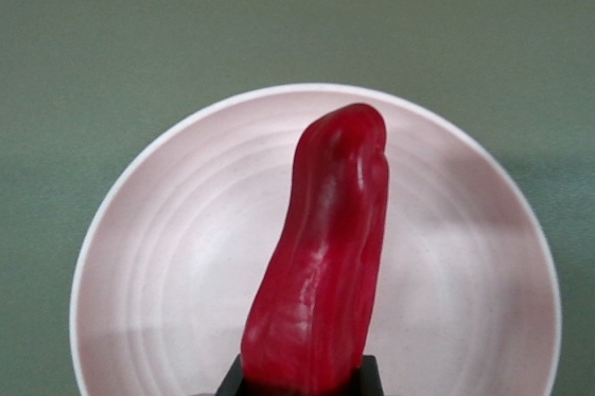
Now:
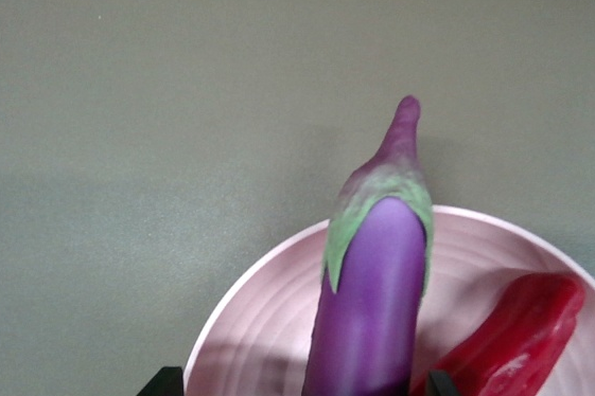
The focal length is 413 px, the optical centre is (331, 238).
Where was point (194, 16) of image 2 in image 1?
out of view
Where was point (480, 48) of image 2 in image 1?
out of view
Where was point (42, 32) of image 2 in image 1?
out of view
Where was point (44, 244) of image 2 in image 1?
out of view
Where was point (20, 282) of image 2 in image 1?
out of view
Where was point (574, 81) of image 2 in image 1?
out of view
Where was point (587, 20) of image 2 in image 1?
out of view
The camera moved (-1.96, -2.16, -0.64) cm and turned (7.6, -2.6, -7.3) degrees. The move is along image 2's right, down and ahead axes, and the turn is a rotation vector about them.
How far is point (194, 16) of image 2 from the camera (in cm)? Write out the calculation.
In image 1: out of view, so can't triangulate
Depth: about 20.4 cm
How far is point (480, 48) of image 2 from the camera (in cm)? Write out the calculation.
In image 1: out of view, so can't triangulate
Depth: about 19.7 cm
